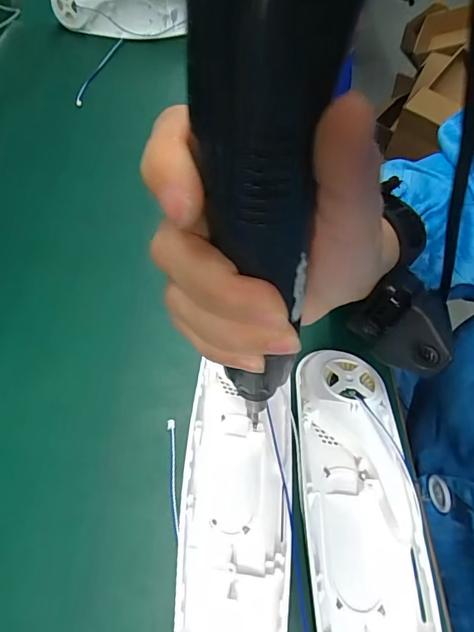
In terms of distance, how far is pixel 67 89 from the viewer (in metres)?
0.41

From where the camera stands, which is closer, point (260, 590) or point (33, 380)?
point (260, 590)

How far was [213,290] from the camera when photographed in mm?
129

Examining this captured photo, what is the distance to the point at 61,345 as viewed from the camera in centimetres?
28.8

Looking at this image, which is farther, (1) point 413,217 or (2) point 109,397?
(2) point 109,397

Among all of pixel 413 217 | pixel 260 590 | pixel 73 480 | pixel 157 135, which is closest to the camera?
pixel 157 135

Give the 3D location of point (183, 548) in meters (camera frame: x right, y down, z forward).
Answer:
(-0.024, 0.101, 0.200)

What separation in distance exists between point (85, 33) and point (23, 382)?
42.0cm

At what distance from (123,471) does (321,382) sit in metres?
0.12

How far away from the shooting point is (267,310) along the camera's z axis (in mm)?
132

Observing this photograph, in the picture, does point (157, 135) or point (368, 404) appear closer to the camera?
point (157, 135)

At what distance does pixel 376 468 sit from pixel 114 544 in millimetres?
142

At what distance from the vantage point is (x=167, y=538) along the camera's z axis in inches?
9.55

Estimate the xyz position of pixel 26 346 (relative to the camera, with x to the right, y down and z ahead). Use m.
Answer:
(-0.143, 0.020, 0.287)

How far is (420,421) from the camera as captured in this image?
302mm

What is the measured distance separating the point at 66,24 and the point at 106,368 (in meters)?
0.43

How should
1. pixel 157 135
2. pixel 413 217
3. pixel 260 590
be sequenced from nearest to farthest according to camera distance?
pixel 157 135 < pixel 260 590 < pixel 413 217

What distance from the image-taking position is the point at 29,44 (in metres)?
0.43

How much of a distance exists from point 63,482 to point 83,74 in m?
0.40

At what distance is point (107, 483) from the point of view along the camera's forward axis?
0.25 metres

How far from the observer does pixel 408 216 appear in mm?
223

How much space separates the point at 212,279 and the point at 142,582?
18.3 centimetres

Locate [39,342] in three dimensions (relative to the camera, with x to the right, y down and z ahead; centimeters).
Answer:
(-13.5, 1.7, 28.8)
